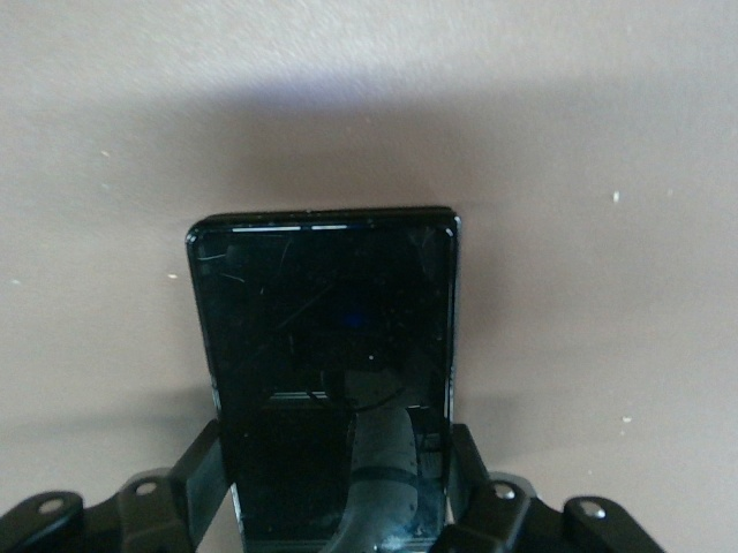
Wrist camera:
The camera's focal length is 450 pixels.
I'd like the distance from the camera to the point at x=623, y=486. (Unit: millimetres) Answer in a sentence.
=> The point at x=623, y=486 lies at roughly 165 millimeters from the camera.
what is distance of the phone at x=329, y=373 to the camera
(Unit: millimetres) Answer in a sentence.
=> The distance from the camera to the phone at x=329, y=373 is 127 millimeters.
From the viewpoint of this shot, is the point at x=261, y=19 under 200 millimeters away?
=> yes
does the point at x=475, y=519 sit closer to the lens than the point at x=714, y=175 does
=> yes
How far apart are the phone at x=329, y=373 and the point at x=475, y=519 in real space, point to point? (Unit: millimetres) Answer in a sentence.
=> A straight line from the phone at x=329, y=373 to the point at x=475, y=519 would be 52 millimeters long.
